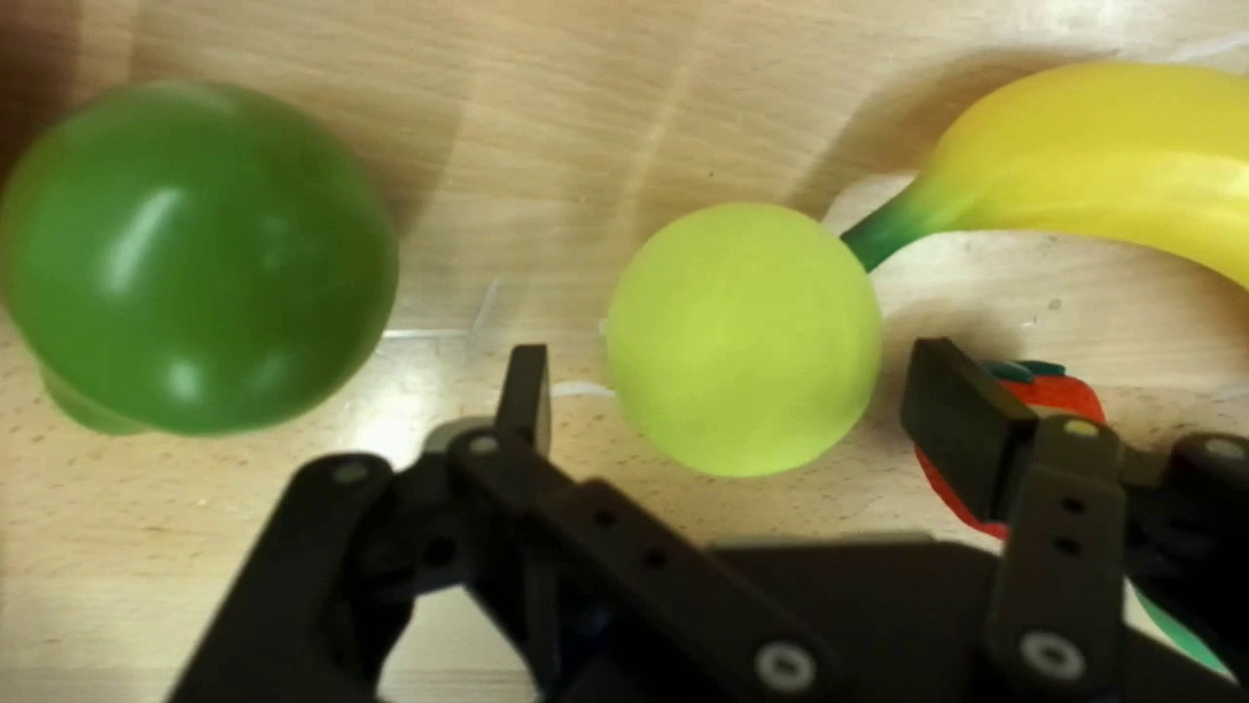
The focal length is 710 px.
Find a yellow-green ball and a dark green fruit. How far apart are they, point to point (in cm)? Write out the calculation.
Yellow-green ball: at (746, 336), depth ≈ 13.5 cm
Dark green fruit: at (196, 258), depth ≈ 11.4 cm
Offset in the image plane ≈ 9.2 cm
Depth offset = 13.5 - 11.4 = 2.1 cm
Distance = √(offset in the image plane² + depth offset²) = √(9.2² + 2.1²) = 9.4 cm
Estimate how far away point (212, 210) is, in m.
0.114
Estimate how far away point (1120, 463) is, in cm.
11.0
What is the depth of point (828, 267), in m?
0.144
